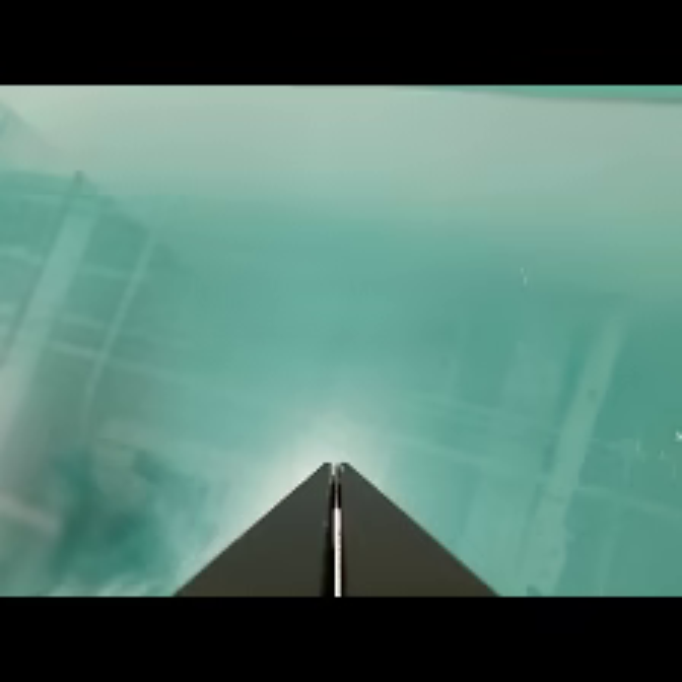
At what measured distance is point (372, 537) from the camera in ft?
0.408

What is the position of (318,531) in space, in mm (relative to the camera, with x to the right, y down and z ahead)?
(4, 29, 130)

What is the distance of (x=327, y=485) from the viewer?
153 millimetres

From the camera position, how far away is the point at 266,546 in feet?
0.397

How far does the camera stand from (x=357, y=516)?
0.137 meters

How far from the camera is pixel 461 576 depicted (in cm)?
11.0

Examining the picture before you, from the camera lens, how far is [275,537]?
12.4 centimetres

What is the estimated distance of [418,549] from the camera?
0.119 m

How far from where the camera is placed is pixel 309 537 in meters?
0.126

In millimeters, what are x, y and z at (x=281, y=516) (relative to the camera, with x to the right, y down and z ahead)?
(-3, 26, 135)

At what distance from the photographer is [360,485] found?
5.94 inches

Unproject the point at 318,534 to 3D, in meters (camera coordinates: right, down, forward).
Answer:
(0.004, 0.029, 0.130)
